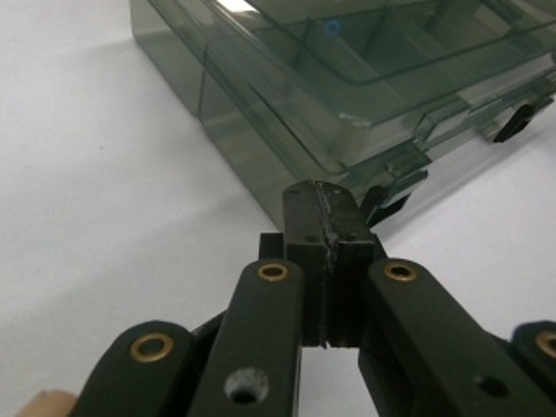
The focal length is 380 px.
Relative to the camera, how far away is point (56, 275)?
11.0cm

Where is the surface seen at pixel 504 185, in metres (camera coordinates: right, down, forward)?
(0.117, -0.012, 0.194)

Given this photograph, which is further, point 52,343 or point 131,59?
point 131,59

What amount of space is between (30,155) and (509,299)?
0.190 m

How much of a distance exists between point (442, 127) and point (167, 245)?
10.5 cm

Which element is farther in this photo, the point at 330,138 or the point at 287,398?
the point at 330,138

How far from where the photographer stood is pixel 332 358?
0.392ft

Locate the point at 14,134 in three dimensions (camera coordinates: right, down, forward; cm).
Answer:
(-9.3, -2.6, 13.2)

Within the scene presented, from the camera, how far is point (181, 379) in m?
0.051

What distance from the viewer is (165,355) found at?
2.12 inches

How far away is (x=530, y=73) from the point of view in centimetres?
16.4

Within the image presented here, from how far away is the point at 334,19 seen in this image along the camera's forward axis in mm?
158

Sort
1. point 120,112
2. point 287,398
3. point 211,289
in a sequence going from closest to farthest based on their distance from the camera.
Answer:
point 287,398
point 211,289
point 120,112

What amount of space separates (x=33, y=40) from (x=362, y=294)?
0.172 m

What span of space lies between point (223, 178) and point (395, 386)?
0.330 ft

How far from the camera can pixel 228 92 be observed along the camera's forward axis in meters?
0.123

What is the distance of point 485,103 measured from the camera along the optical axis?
0.153m

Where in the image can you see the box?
(358, 79)
